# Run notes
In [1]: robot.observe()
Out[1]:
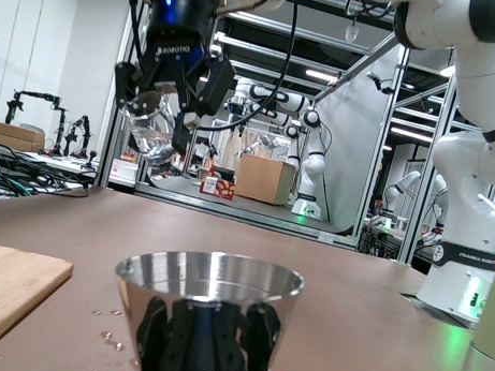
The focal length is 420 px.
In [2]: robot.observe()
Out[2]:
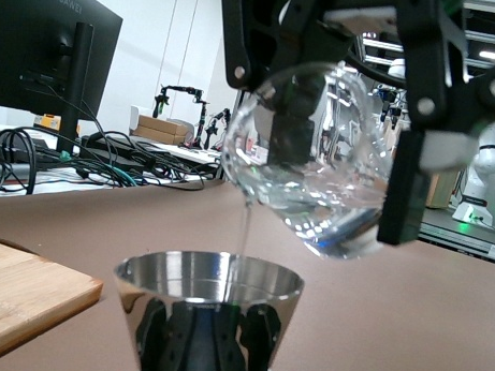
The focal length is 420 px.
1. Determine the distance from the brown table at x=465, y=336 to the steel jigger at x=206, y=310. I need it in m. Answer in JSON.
{"estimate_m": 0.557}
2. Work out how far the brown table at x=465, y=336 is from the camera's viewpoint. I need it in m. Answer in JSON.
{"estimate_m": 0.532}
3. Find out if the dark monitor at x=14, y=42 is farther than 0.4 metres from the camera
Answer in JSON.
{"estimate": true}
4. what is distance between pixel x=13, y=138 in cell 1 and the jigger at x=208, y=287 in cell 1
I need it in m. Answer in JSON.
{"estimate_m": 2.882}
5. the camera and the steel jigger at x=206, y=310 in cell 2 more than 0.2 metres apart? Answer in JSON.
{"estimate": false}
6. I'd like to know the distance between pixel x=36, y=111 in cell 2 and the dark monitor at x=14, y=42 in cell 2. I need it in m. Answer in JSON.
{"estimate_m": 0.176}
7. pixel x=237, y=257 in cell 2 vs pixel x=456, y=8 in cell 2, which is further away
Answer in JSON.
{"estimate": "pixel x=456, y=8 in cell 2"}
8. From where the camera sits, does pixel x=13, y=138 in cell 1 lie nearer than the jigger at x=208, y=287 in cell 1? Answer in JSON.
{"estimate": false}
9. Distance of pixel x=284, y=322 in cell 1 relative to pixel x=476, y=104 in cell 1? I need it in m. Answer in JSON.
{"estimate_m": 0.782}
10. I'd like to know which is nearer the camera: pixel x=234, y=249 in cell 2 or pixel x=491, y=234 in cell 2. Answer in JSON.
{"estimate": "pixel x=234, y=249 in cell 2"}
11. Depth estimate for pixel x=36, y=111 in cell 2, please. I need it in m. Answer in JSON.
{"estimate_m": 0.993}
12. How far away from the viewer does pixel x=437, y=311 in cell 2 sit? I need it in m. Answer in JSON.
{"estimate_m": 0.608}
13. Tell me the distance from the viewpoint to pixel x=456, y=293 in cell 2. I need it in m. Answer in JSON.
{"estimate_m": 0.748}
